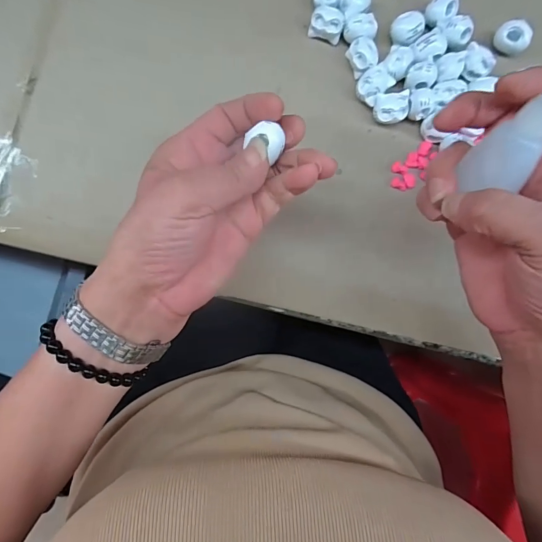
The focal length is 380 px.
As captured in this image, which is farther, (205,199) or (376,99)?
(376,99)

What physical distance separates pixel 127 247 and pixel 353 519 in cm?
18.8

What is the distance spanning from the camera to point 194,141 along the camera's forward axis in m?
0.210

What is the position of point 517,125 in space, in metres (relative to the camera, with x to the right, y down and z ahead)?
(0.119, -0.070, 0.191)

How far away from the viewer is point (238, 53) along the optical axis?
0.321 meters

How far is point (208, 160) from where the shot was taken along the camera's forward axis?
21.6 cm

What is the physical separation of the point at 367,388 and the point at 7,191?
361 millimetres

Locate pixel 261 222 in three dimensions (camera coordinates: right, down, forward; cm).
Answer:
(-0.7, -3.0, 23.1)

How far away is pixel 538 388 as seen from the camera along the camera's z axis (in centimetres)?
22.8

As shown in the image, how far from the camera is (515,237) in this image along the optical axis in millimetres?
179

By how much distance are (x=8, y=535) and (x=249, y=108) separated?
0.984 feet

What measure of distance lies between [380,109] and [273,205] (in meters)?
0.139

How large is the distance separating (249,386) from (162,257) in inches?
6.92

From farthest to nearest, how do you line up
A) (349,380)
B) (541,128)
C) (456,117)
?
(349,380), (456,117), (541,128)

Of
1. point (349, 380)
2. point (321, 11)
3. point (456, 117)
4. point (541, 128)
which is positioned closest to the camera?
point (541, 128)

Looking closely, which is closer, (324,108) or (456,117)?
(456,117)

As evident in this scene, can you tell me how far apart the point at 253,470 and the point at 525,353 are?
0.173 metres

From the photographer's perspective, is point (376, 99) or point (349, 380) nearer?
point (376, 99)

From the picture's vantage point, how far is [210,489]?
8.37 inches

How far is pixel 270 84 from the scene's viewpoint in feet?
1.015

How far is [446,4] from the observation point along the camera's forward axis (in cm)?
30.5

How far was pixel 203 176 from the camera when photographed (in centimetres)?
19.4

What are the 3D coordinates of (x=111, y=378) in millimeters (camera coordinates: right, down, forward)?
(-94, 63, 216)
